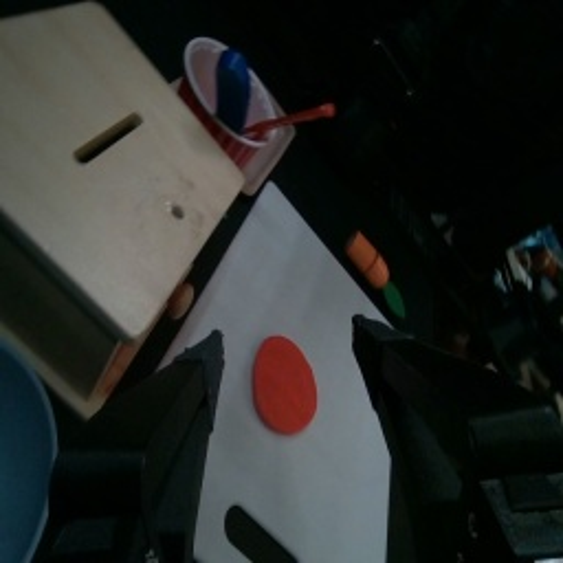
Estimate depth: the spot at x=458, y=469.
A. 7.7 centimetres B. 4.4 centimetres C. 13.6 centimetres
A
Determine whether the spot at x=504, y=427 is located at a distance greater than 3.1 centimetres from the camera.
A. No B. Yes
B
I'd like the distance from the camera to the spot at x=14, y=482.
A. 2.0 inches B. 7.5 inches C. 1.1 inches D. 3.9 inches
B
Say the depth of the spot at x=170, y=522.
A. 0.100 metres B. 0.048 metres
A
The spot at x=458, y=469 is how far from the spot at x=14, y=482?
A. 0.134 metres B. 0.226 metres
B
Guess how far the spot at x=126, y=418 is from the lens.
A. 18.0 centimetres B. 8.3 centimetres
B
